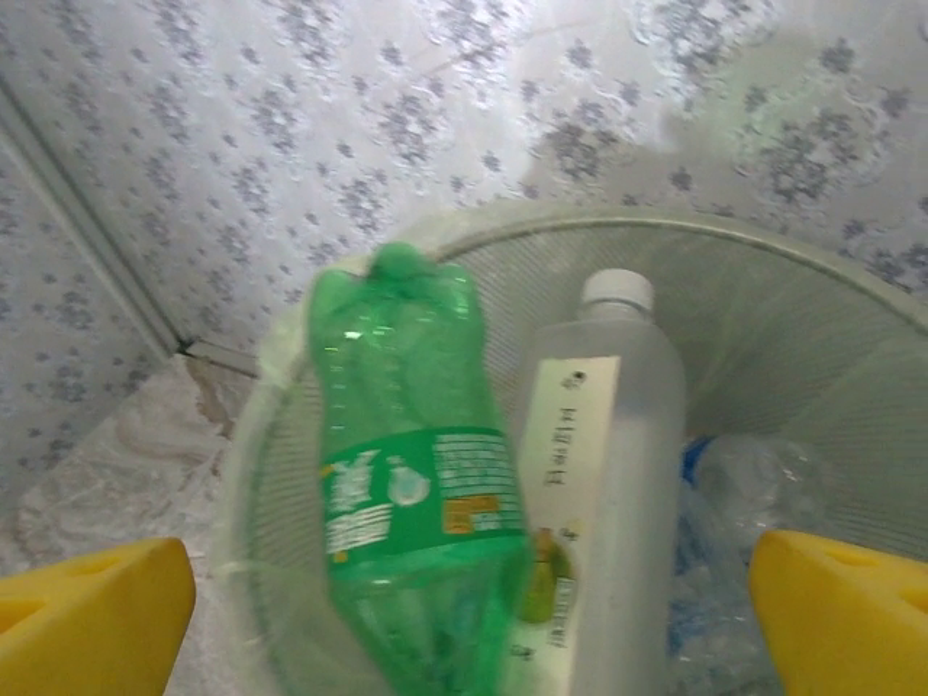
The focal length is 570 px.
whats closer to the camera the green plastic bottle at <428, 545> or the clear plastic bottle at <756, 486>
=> the green plastic bottle
